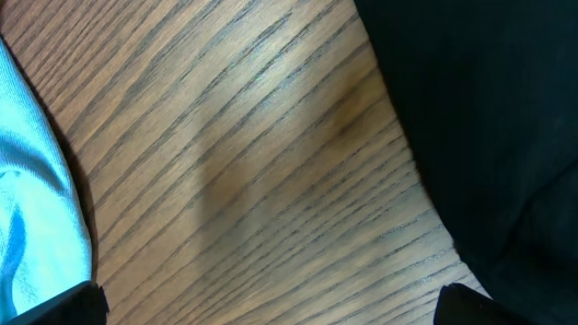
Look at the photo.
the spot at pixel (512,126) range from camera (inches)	5.5
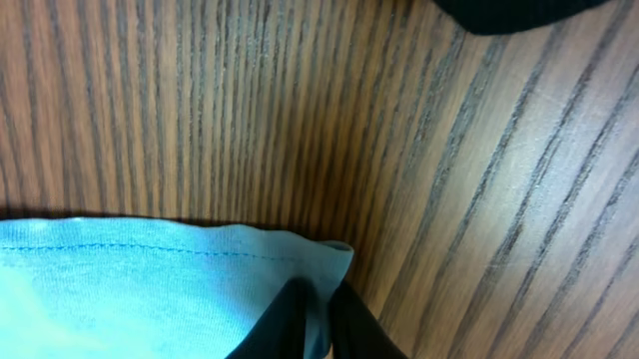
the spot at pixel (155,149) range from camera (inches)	3.4
